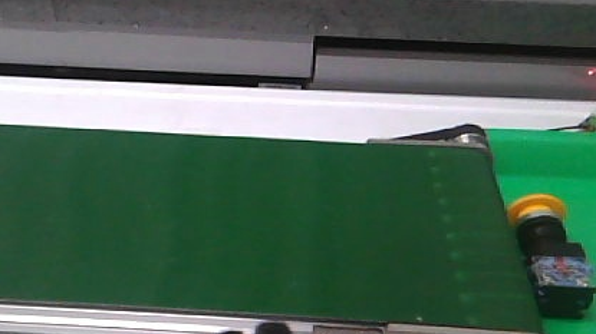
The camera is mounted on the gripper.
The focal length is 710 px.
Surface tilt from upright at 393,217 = 90 deg
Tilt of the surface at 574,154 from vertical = 18 deg
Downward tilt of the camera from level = 38 deg
